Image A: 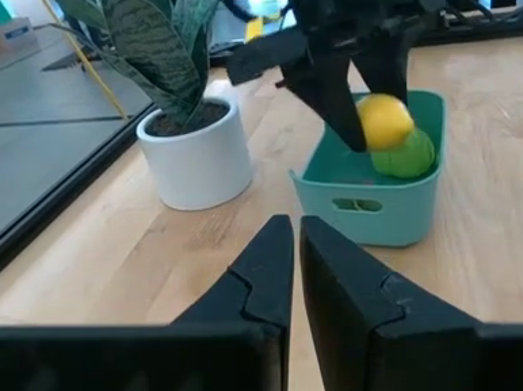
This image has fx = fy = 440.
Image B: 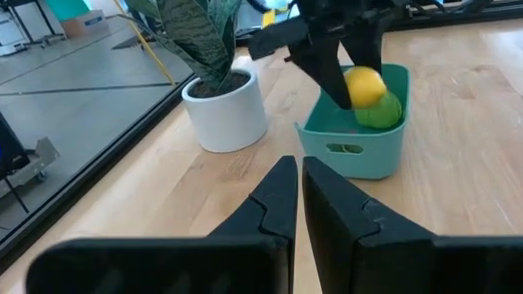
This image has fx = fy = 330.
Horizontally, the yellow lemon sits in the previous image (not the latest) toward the right.
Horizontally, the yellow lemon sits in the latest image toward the right.
